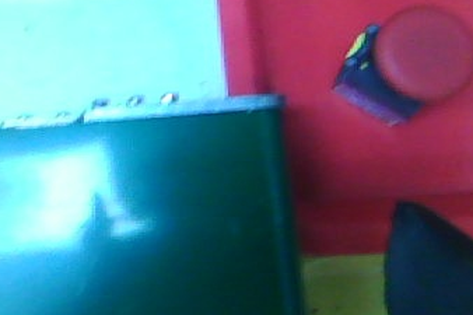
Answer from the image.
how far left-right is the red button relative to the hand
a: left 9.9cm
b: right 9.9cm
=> b: right 9.9cm
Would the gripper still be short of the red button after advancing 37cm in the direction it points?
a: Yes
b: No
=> b: No
